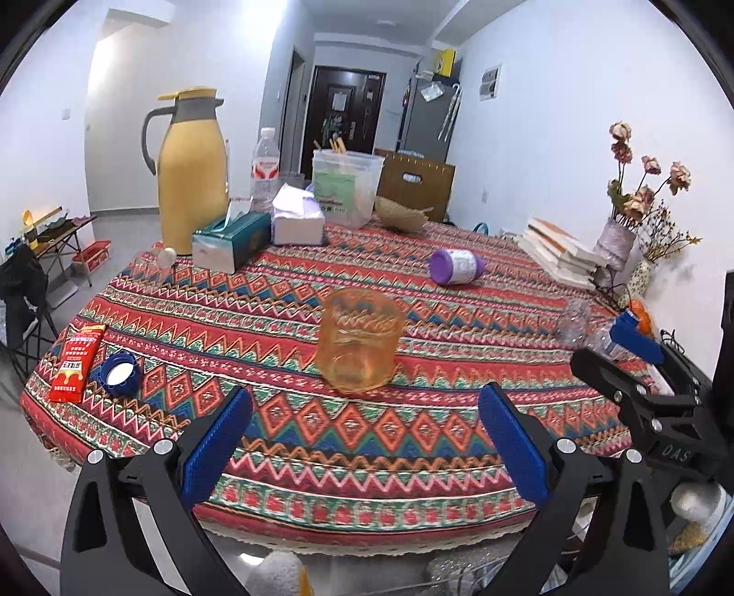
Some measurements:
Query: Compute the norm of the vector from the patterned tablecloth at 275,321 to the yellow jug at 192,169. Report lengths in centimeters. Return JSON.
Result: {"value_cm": 30.5}
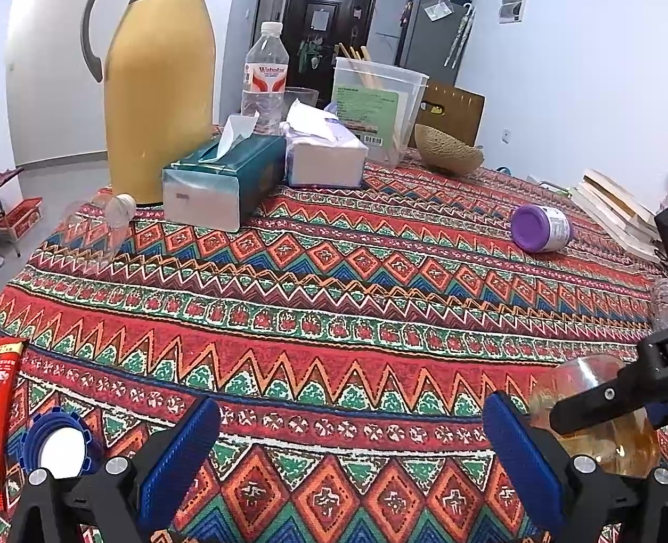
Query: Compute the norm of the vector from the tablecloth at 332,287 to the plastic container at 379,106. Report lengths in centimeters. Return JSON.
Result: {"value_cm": 36.0}
